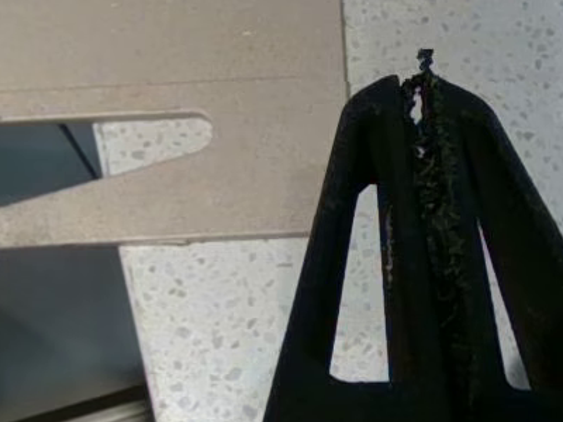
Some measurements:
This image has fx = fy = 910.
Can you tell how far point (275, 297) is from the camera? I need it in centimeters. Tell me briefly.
Along the camera's viewing axis, point (275, 297) is 31.5 centimeters out.
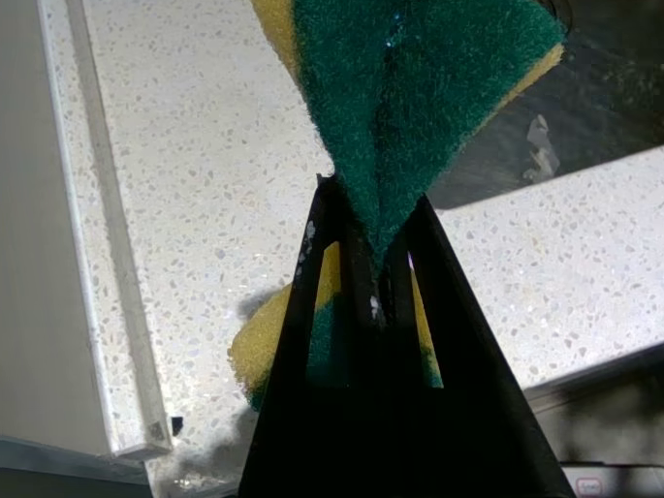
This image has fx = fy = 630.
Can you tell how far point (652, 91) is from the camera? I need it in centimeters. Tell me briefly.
Along the camera's viewing axis, point (652, 91) is 64.1 centimeters out.
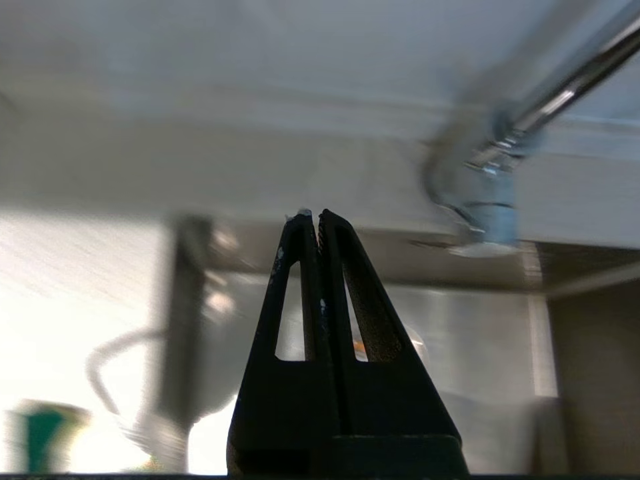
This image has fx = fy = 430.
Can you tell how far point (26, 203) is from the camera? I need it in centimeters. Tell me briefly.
Along the camera's viewing axis, point (26, 203) is 35.9 centimeters out.
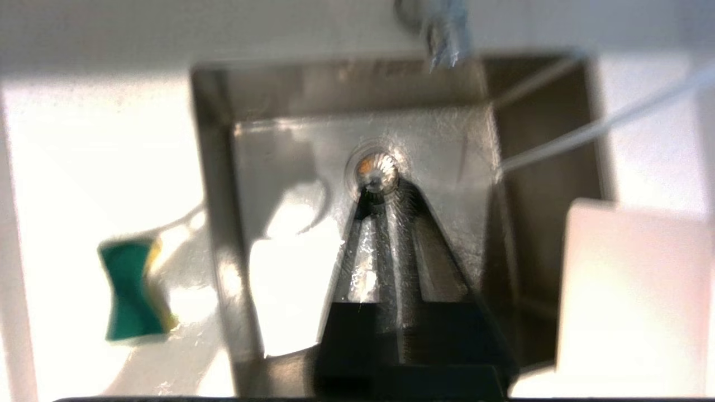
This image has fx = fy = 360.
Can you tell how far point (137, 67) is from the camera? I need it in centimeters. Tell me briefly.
Along the camera's viewing axis, point (137, 67) is 35.0 centimeters out.
